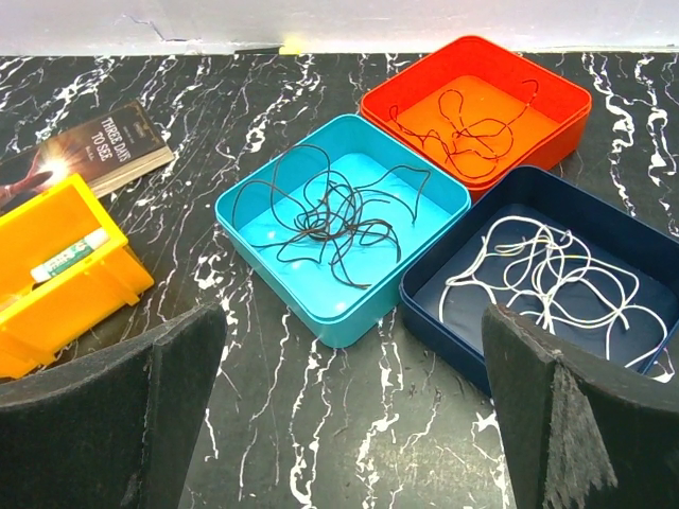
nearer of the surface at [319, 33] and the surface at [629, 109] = the surface at [629, 109]
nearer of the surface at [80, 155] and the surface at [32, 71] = the surface at [80, 155]
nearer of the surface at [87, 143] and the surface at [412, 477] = the surface at [412, 477]
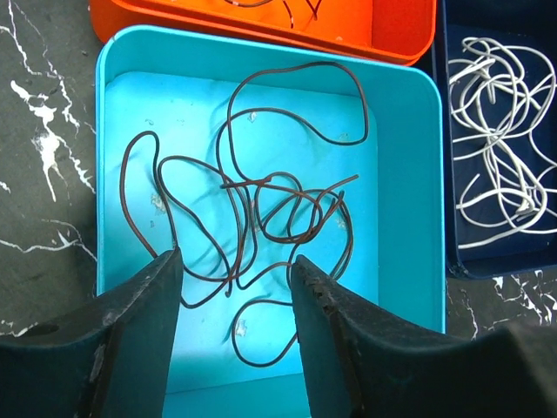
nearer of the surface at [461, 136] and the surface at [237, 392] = the surface at [237, 392]
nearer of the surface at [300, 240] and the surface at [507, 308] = the surface at [300, 240]
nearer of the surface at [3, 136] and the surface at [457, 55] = the surface at [3, 136]
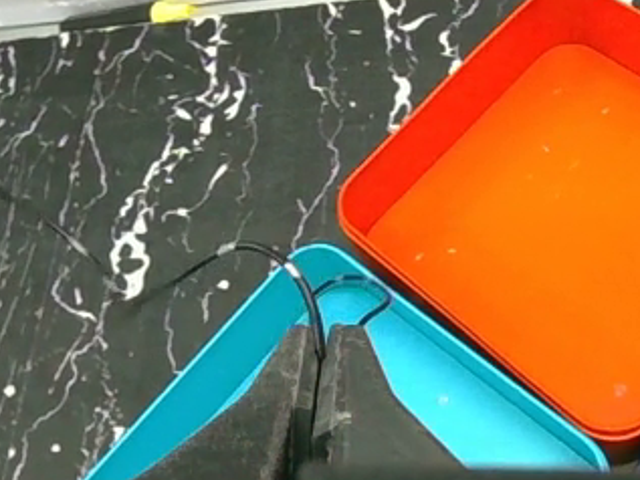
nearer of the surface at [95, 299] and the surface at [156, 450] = the surface at [156, 450]
